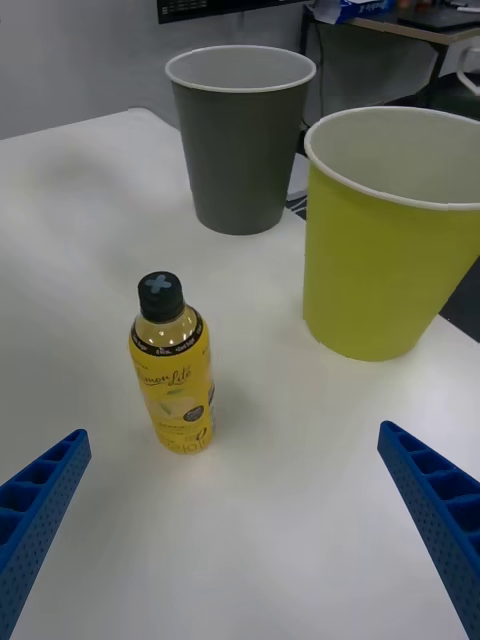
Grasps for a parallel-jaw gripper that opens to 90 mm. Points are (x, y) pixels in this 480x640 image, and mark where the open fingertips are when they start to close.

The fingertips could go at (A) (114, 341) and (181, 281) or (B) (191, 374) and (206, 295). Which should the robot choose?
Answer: A

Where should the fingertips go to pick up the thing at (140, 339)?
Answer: [[123, 318], [207, 320]]

